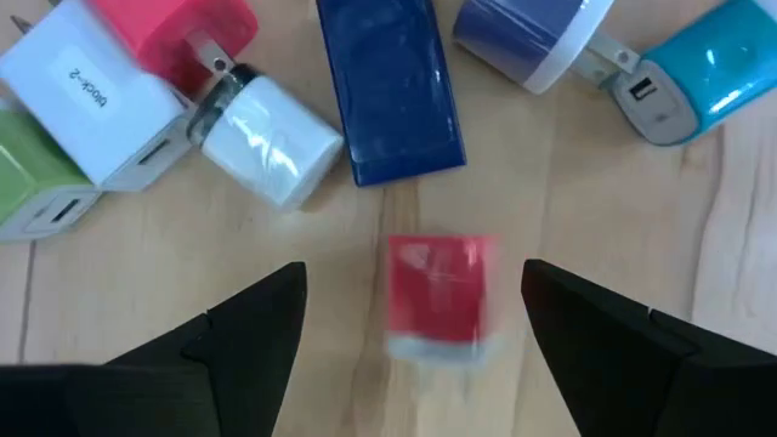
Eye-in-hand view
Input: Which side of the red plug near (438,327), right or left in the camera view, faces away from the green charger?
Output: Right
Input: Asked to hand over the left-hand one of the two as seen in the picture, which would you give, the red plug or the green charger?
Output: The green charger
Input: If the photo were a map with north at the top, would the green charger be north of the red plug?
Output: Yes
